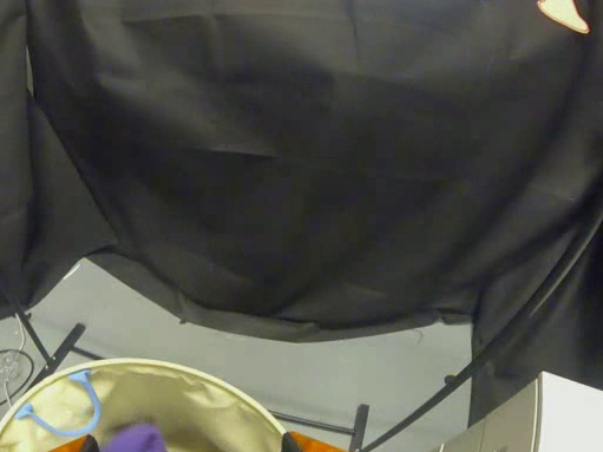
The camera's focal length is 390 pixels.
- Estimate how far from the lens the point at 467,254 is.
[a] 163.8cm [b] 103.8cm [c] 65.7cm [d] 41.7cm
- b
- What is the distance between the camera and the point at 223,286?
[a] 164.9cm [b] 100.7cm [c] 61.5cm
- b
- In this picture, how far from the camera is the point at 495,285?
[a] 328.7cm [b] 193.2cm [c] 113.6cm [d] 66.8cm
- c
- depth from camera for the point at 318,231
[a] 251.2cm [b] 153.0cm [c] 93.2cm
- c
